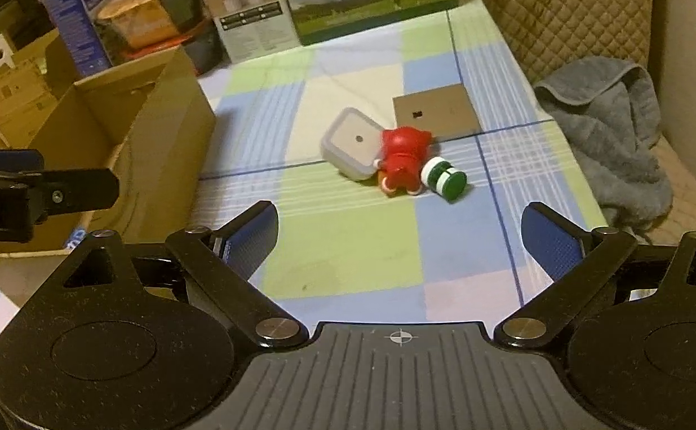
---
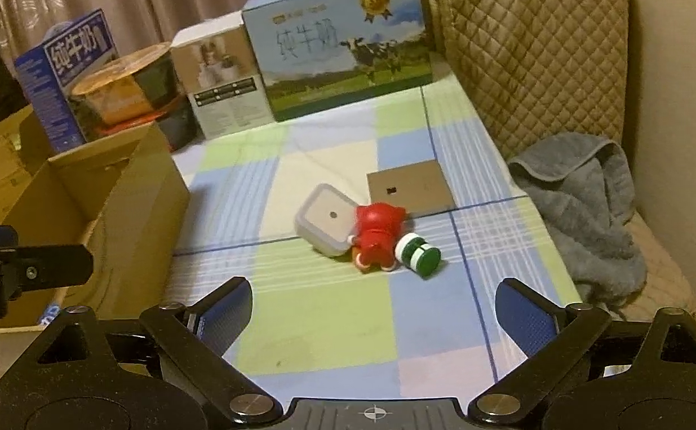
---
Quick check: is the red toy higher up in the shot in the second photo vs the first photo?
no
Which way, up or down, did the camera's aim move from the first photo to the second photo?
up
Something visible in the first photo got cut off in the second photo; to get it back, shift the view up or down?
down
